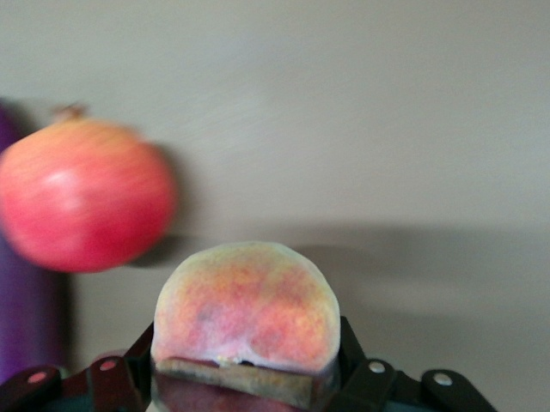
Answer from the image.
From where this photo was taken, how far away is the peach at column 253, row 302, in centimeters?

10.7 cm

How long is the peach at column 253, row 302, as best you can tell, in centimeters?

6.2 cm

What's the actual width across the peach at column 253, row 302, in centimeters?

4.1 cm

